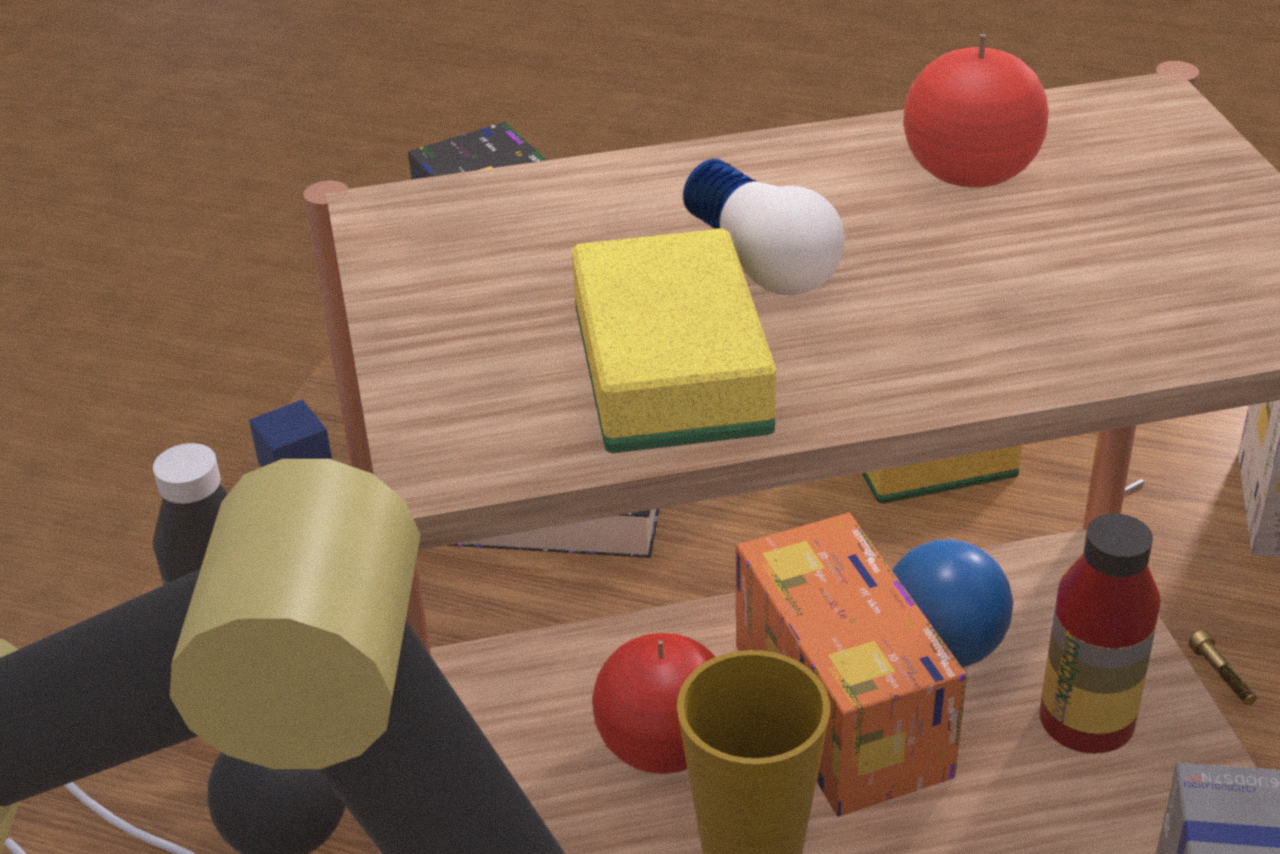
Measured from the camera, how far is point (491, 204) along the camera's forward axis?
0.770 metres

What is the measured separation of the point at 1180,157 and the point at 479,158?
0.466 metres

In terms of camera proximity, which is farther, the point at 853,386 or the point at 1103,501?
the point at 1103,501

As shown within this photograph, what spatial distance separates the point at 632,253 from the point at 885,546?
1.331 feet

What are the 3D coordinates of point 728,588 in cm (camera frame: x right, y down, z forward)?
(5.0, 9.1, 101.3)

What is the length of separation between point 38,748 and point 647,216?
1.085 feet

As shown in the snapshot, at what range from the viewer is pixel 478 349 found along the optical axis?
27.08 inches

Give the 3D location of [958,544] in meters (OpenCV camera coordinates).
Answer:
(0.163, 0.060, 0.919)

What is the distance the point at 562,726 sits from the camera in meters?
0.917

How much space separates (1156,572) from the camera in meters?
1.012

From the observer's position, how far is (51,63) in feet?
10.934

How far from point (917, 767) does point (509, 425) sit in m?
0.325

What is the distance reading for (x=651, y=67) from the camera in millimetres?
3240

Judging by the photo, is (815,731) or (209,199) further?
(209,199)

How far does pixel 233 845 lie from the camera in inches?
33.39

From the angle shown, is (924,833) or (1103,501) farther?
(1103,501)

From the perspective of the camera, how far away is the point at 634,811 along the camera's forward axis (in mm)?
873
